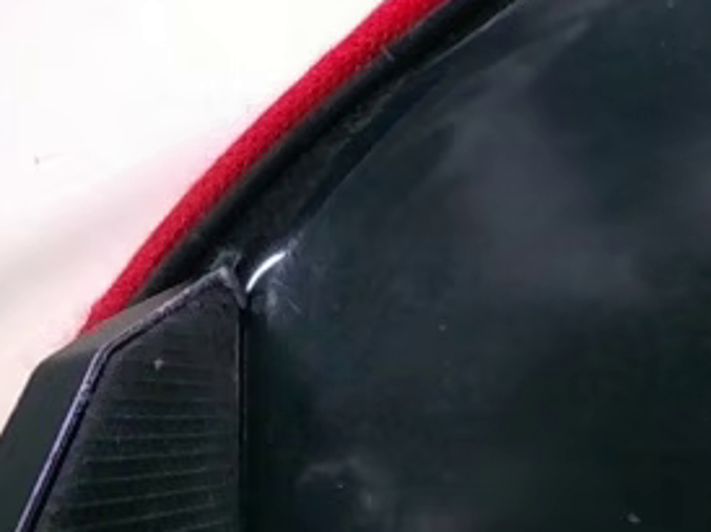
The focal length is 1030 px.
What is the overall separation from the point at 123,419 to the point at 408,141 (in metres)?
0.044

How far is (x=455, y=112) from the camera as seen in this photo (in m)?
0.107

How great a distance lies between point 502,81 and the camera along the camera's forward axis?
10.8 centimetres

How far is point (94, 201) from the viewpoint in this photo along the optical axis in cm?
13.0

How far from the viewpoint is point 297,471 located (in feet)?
0.321

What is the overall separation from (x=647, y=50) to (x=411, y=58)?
0.083 feet

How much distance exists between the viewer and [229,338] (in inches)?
3.87

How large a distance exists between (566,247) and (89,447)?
1.94 inches

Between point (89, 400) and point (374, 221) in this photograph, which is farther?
point (374, 221)

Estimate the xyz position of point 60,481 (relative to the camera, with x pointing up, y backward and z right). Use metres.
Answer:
(-0.014, -0.069, -0.019)

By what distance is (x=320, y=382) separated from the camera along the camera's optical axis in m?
0.100

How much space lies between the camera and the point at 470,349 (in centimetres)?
9.8

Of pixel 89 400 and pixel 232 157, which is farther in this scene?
pixel 232 157

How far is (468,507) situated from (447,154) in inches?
1.41

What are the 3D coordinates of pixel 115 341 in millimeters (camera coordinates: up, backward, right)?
(-6, -81, -18)

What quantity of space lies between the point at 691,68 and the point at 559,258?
26 millimetres

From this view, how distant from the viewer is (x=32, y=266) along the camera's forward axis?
12.7 cm

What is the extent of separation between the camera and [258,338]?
0.103 metres

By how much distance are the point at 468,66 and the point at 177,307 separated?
0.042 meters

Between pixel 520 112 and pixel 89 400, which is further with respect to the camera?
pixel 520 112

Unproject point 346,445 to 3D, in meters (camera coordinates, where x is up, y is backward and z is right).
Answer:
(-0.017, -0.097, -0.001)
